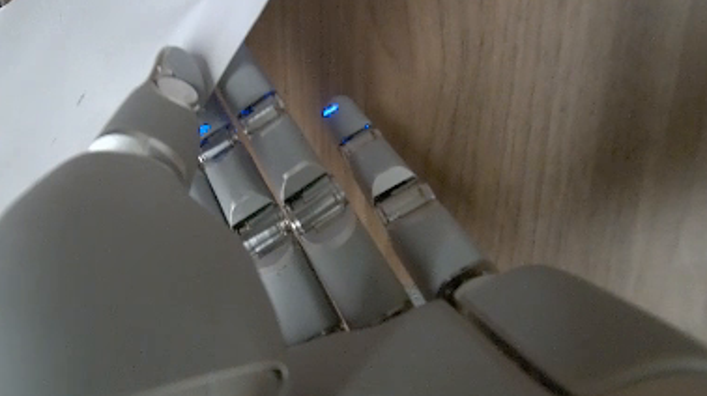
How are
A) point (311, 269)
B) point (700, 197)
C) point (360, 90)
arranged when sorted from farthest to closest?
point (360, 90)
point (700, 197)
point (311, 269)

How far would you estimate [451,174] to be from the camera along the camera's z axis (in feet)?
0.63

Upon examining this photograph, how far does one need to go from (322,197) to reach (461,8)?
0.313 feet

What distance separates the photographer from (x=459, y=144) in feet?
0.62

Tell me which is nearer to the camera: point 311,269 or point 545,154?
point 311,269

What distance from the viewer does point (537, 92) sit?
0.559ft

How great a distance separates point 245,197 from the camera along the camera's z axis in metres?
0.13

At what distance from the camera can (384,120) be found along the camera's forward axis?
0.672ft

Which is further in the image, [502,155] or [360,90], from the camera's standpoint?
[360,90]

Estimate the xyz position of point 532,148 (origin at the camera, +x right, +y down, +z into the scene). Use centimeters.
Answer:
(6.4, -1.6, 17.5)

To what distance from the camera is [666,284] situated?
6.47 inches

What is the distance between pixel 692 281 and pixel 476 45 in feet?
0.33

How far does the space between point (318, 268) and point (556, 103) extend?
0.10 meters

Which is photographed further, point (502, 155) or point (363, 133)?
point (502, 155)

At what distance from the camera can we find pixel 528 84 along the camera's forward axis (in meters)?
0.17

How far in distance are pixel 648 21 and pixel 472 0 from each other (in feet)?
0.17

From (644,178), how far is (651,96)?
0.02 meters

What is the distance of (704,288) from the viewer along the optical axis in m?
0.16

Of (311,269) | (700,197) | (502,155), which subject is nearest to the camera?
(311,269)

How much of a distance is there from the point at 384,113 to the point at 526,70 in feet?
0.19

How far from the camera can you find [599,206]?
0.553ft

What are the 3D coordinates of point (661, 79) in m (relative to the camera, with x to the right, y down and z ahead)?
(0.090, -0.032, 0.153)

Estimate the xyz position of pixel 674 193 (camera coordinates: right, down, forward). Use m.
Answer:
(0.098, 0.000, 0.158)
